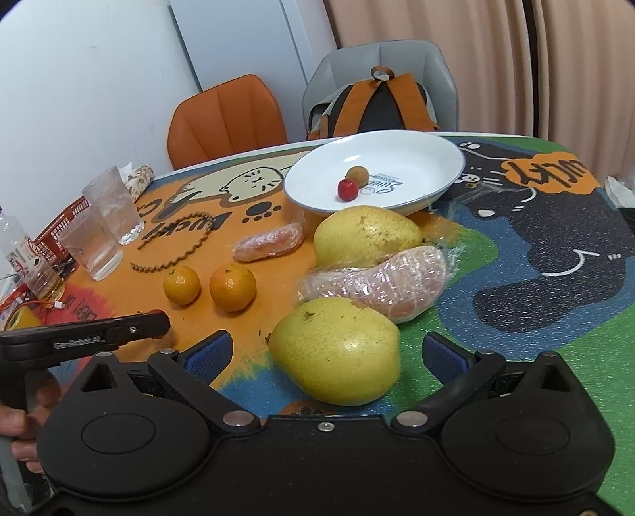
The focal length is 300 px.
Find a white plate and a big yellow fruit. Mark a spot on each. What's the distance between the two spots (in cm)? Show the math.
White plate: pixel (411, 167), depth ~ 34.9 cm
Big yellow fruit: pixel (338, 348), depth ~ 14.2 cm
Gap in the image plane ~ 19.0 cm
Depth gap = 34.9 - 14.2 = 20.7 cm
Straight-line distance = sqrt(gap in the image plane**2 + depth gap**2) = sqrt(19.0**2 + 20.7**2) = 28.1 cm
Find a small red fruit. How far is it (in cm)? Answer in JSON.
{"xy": [347, 187], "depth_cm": 32.0}
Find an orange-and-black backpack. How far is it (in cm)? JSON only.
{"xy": [391, 103], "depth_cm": 66.4}
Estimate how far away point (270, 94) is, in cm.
95.9
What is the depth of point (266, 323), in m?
0.236
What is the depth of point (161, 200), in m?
0.541
